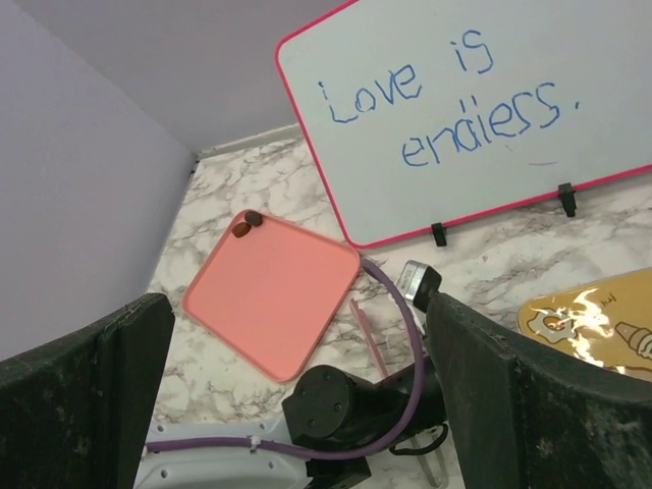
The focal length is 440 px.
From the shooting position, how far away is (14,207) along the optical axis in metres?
0.733

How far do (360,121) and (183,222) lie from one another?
50.5 centimetres

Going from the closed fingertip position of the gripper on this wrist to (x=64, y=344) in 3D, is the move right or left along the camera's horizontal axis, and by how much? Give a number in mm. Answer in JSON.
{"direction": "left", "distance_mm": 49}

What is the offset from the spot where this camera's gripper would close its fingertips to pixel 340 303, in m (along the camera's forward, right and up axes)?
(0.476, 0.030, -0.063)

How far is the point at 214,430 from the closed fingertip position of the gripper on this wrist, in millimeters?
263

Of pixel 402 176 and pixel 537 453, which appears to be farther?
pixel 402 176

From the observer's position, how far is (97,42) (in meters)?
0.813

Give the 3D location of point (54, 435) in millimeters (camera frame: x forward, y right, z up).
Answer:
(81, -52, -36)

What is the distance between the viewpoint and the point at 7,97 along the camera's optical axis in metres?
0.735

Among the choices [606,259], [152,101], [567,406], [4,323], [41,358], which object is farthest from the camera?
[152,101]

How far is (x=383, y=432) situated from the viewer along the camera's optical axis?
0.385m

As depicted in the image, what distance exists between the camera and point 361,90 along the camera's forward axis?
1.821 ft

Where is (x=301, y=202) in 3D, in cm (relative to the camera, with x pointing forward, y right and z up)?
(77.0, -4.4, 7.3)

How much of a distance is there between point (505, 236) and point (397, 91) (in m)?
0.223

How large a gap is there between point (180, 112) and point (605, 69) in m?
0.780

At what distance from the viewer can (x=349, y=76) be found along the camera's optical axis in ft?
1.818

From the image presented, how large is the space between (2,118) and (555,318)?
0.868 m

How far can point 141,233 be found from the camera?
0.939m

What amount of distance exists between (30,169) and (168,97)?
0.303m

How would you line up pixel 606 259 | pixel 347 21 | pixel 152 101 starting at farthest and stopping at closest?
pixel 152 101 → pixel 347 21 → pixel 606 259

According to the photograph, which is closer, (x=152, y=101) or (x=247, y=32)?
(x=247, y=32)

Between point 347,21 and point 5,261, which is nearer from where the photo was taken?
point 347,21

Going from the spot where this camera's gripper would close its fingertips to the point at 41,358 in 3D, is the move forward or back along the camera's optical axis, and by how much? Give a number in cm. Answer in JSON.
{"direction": "back", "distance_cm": 6.1}

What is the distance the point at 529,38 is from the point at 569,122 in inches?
4.00

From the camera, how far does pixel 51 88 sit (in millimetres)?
797

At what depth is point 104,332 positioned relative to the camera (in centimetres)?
10.4

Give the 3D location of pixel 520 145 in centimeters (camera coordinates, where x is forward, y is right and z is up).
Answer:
(51.4, 22.3, 11.4)
